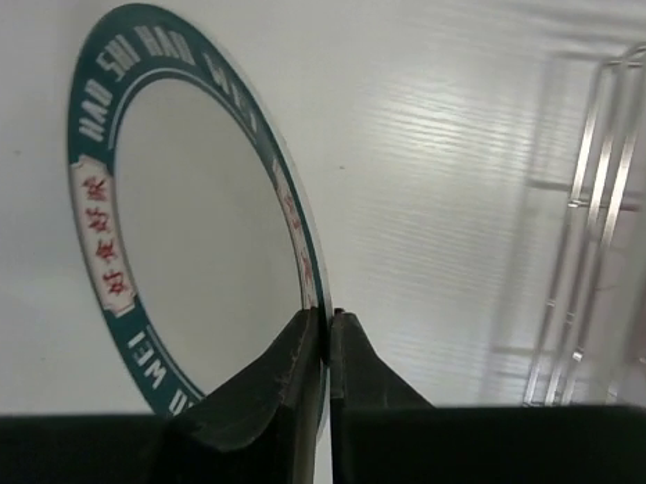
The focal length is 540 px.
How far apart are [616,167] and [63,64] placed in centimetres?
26.3

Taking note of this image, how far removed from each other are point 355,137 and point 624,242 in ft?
0.492

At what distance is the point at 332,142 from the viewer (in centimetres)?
25.8

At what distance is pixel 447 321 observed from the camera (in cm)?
28.5

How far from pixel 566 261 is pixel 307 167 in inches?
5.60

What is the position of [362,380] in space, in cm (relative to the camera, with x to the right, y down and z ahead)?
(0.7, 2.4, 9.2)

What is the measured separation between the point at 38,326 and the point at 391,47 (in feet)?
0.731

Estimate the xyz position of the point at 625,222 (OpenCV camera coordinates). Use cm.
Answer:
(15.5, -1.0, 26.9)

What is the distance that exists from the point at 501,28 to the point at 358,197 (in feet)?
0.332

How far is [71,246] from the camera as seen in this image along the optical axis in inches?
10.54

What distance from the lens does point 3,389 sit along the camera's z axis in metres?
0.292

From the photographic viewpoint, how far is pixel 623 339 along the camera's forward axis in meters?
0.289

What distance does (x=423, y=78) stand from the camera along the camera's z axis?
0.250 meters

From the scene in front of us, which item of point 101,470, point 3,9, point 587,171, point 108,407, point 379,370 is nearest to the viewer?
point 101,470

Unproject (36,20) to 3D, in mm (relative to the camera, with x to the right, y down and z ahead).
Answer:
(-123, -95, 239)

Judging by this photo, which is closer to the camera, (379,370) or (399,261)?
(379,370)

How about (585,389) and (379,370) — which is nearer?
(379,370)

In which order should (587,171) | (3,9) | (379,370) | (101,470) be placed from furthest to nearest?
1. (587,171)
2. (3,9)
3. (379,370)
4. (101,470)

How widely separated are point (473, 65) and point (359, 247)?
0.332 feet

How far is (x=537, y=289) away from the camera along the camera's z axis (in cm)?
28.0

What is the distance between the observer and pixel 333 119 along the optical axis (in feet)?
0.835

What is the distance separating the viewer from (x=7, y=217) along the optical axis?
0.866ft

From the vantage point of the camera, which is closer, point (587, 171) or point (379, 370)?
point (379, 370)
